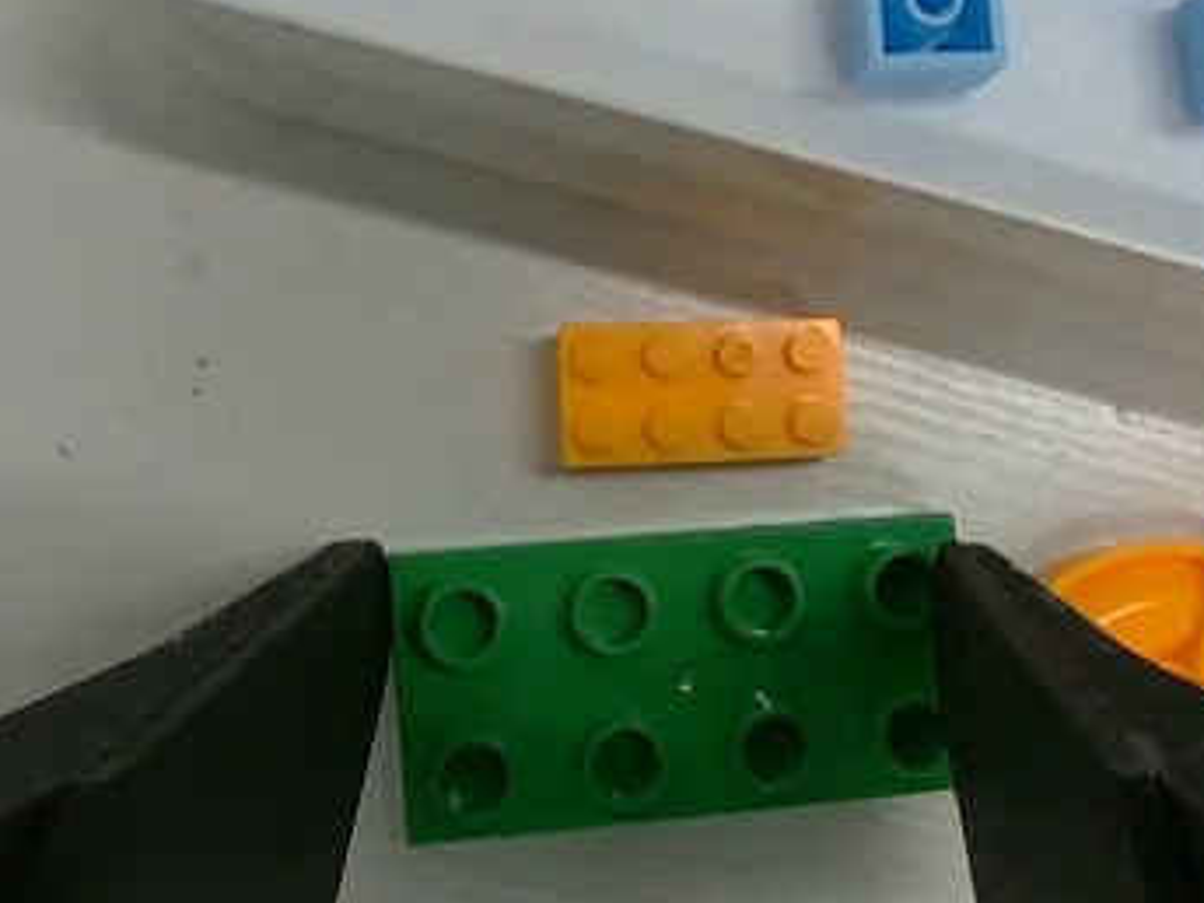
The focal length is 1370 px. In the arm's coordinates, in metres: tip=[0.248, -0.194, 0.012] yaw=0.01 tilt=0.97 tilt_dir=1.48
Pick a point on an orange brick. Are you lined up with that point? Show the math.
Orange brick: at (743, 390)
Where the gripper would land, going straight down: (678, 574)
Gap right in the picture ≈ 0.007 m
Gap up in the picture ≈ 0.020 m
Picture right, in the arm's axes = (cos(yaw), sin(yaw)) = (cos(0.01), sin(0.01)) = (1.000, 0.010)
Picture up, in the arm's axes = (-sin(yaw), cos(yaw)) = (-0.010, 1.000)
Move = gap right * picture right + gap up * picture up = 0.007 * (1.000, 0.010) + 0.020 * (-0.010, 1.000) = (0.007, 0.020) m
Goal = tip + move = (0.248, -0.194) + (0.007, 0.020) = (0.255, -0.174) m
Length of the move = sqrt(0.007^2 + 0.020^2) = 0.021 m
Lined up (within 0.02 m)? 0.021 >= 0.02, so no
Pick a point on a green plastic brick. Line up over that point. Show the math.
Green plastic brick: at (712, 670)
Where the gripper would land, going straight down: (678, 574)
Gap right in the picture ≈ 0.003 m
Gap up in the picture ≈ -0.010 m
Picture right, in the arm's axes = (cos(yaw), sin(yaw)) = (cos(0.01), sin(0.01)) = (1.000, 0.010)
Picture up, in the arm's axes = (-sin(yaw), cos(yaw)) = (-0.010, 1.000)
Move = gap right * picture right + gap up * picture up = 0.003 * (1.000, 0.010) + (-0.010) * (-0.010, 1.000) = (0.003, -0.010) m
Goal = tip + move = (0.248, -0.194) + (0.003, -0.010) = (0.251, -0.204) m
Length of the move = sqrt(0.003^2 + (-0.010)^2) = 0.010 m
Lined up before the move (within 0.02 m)? 0.010 < 0.02, so yes
